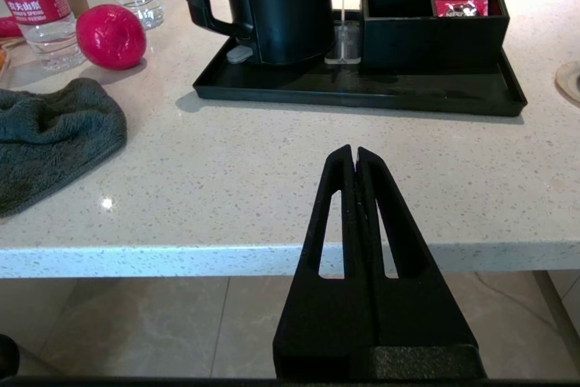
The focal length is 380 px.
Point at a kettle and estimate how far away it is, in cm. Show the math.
Pixel: (285, 10)
Edges: (190, 14), (332, 14)
Span in the image = 332 - 190 = 142 px
Actual span ≈ 16.7 cm
Distance from the camera = focal length · actual span / span in the image = 380 · 16.7 / 142 = 44.7 cm
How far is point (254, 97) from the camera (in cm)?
43.5
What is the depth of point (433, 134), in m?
0.389
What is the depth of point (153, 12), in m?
0.602
